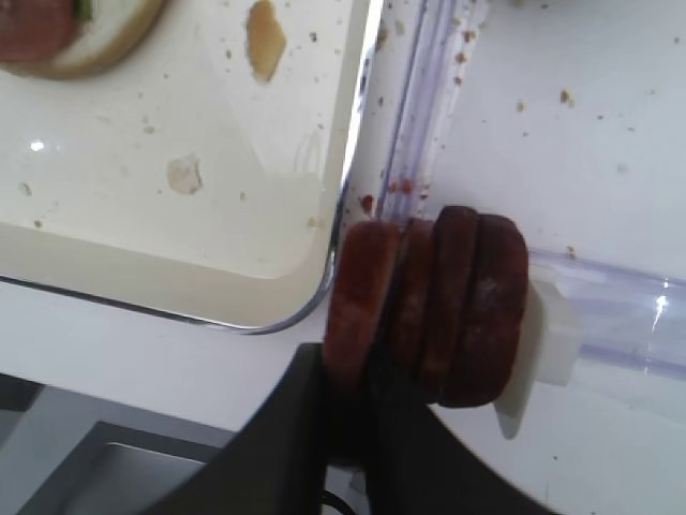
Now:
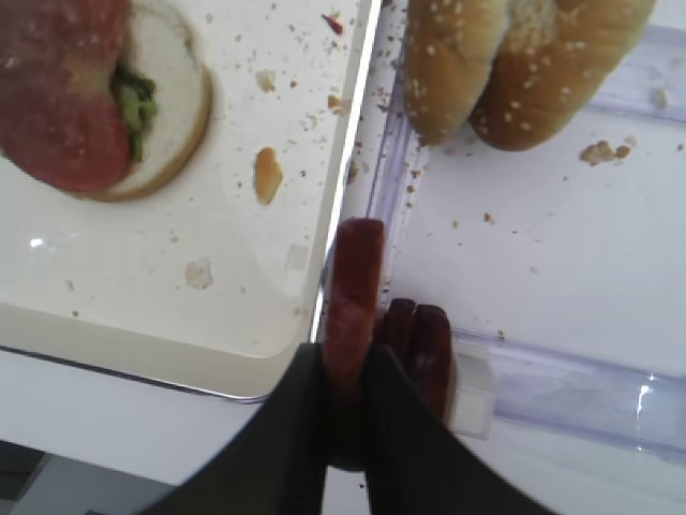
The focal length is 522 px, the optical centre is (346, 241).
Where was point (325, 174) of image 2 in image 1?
[343, 38]
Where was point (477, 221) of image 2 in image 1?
[551, 103]
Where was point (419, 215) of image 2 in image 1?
[472, 93]
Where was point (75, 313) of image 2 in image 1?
[38, 224]
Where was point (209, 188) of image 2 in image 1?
[189, 59]
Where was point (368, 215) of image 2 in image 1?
[404, 97]
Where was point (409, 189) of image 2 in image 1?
[459, 58]
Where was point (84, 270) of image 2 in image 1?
[40, 171]
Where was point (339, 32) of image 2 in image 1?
out of view
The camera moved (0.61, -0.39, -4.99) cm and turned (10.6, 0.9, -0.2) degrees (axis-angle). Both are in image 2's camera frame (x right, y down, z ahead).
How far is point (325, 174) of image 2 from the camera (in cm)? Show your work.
In image 1: (343, 38)
Lens distortion: small
With the camera's turn undone = (343, 38) rotated by (-10.6, -0.9, 0.2) degrees = (336, 143)
Shift in y = 143 - 174 = -31 px
Pixels from centre = 143 - 241 = -98 px
Depth = (focal length × move down - pixels from centre × move ahead) / shift = (522 × (-0.39) - (-98) × (-4.99)) / (-31) = (-203.58 - 489.02) / (-31) = -692.6 / (-31) = 22.3 cm
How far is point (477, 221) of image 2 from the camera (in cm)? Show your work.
In image 1: (551, 103)
Lens distortion: small
With the camera's turn undone = (551, 103) rotated by (-10.6, -0.9, 0.2) degrees = (536, 204)
Shift in x = 536 - 477 = 59 px
Pixels from centre = 536 - 346 = 190 px
Depth = (focal length × move right - pixels from centre × move ahead) / shift = (522 × 0.61 - 190 × (-4.99)) / 59 = (318.42 - (-948.1)) / 59 = 1266.52 / 59 = 21.5 cm
